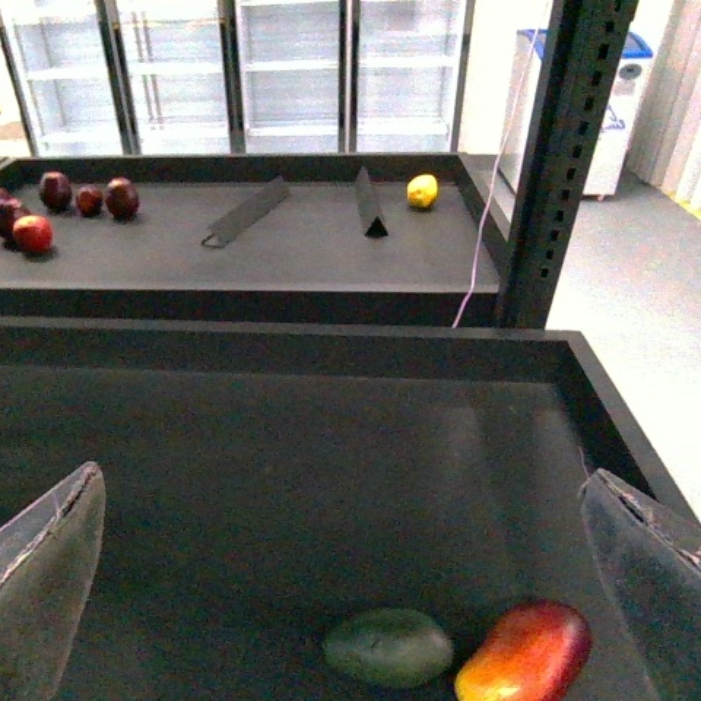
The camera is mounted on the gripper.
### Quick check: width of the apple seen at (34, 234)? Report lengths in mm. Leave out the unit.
75

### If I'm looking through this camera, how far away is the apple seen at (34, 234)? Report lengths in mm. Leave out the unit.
1196

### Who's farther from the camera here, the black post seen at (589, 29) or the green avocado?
black post

